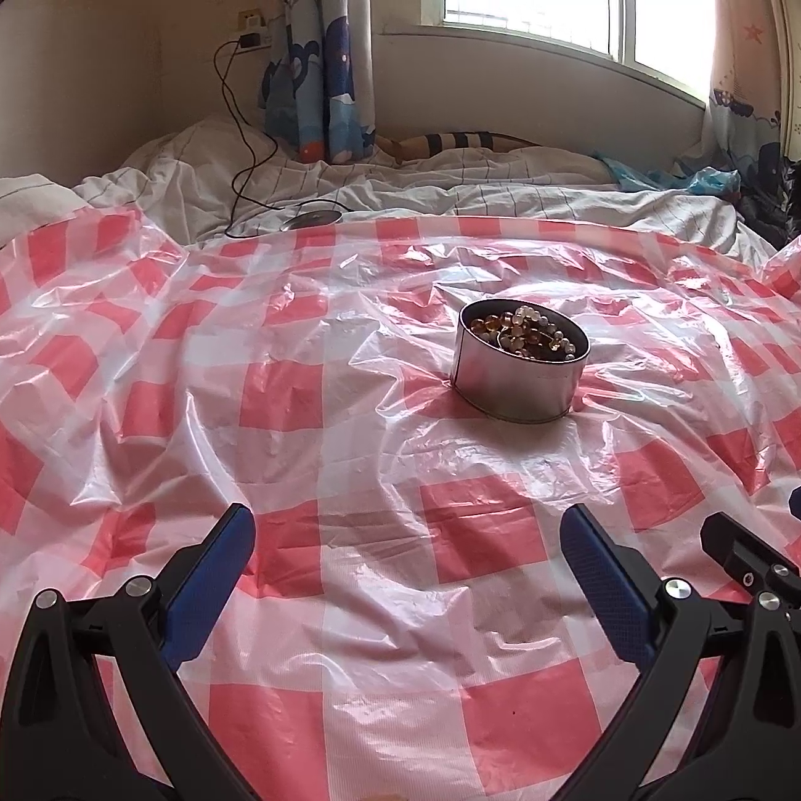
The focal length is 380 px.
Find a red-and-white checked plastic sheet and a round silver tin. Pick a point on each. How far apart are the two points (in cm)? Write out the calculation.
Red-and-white checked plastic sheet: pixel (284, 401), depth ≈ 24.7 cm
Round silver tin: pixel (522, 382), depth ≈ 23.6 cm
Offset across the image ≈ 15.7 cm
Depth offset = 24.7 − 23.6 = 1.1 cm
Total distance = √(offset across the image² + depth offset²) = √(15.7² + 1.1²) = 15.7 cm
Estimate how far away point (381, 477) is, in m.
0.206
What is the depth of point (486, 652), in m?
0.141
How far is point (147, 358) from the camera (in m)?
0.268
